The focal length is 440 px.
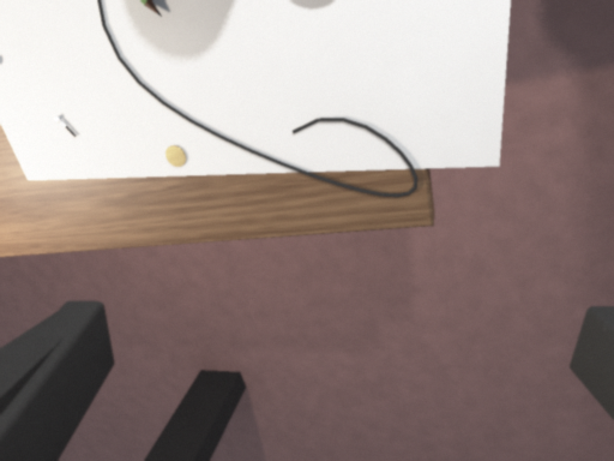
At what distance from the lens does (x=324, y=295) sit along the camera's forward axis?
153.5 centimetres

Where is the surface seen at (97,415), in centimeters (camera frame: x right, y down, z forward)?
(-114.7, 101.5, 241.0)

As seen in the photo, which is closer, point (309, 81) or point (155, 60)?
point (309, 81)

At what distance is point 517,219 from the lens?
1.207 metres

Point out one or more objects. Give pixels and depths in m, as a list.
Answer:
- coin (175, 156): 0.407 m
- bolt (65, 125): 0.423 m

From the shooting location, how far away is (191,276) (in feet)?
5.481

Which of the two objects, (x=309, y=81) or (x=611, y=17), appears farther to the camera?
(x=611, y=17)

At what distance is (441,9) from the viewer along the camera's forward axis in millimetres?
292

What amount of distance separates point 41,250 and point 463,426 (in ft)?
5.328

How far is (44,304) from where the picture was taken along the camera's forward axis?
6.644ft

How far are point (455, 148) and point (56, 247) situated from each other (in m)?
0.458

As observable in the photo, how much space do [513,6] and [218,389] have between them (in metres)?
1.637

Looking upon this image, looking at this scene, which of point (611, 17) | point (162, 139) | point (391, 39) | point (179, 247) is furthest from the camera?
point (179, 247)

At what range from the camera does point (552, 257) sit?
1.234 meters

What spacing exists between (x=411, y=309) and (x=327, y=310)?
0.294m

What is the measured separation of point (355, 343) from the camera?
1608mm

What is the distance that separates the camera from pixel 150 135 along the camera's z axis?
0.406 metres

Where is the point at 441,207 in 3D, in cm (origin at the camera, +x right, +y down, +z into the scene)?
(38.4, -6.6, 125.1)
